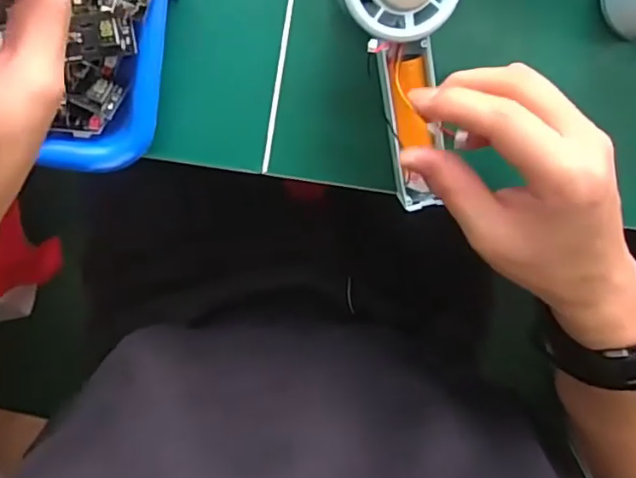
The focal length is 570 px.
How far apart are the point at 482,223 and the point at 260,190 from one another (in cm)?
28.5

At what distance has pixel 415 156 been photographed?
0.256m

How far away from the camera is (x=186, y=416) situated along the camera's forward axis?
0.937ft

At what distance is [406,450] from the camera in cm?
28.9

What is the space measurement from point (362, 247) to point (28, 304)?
86.3 centimetres

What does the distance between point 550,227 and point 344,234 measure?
27.0 cm

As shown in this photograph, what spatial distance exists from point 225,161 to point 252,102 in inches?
1.56

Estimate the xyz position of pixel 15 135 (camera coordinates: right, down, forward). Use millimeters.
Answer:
(-108, -38, 202)

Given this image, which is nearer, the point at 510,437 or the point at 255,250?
the point at 510,437

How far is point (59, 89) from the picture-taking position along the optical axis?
0.697 feet

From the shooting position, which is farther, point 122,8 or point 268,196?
point 268,196

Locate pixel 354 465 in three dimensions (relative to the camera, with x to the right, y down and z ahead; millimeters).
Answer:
(16, 97, 270)

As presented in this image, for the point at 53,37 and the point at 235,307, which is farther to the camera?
the point at 235,307

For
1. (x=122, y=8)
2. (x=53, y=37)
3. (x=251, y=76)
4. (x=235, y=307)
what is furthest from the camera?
(x=235, y=307)

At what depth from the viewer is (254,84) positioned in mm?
323

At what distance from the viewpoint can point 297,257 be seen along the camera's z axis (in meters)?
0.519

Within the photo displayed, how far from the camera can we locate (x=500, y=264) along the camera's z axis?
0.901 ft

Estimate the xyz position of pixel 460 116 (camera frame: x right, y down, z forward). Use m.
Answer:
(0.062, -0.054, 0.241)

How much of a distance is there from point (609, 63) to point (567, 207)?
0.372 metres

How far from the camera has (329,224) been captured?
510 millimetres

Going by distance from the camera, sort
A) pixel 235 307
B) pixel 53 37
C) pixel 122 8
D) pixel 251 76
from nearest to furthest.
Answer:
1. pixel 53 37
2. pixel 122 8
3. pixel 251 76
4. pixel 235 307

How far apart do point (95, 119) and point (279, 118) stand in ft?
0.328

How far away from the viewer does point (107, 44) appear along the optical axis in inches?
10.93
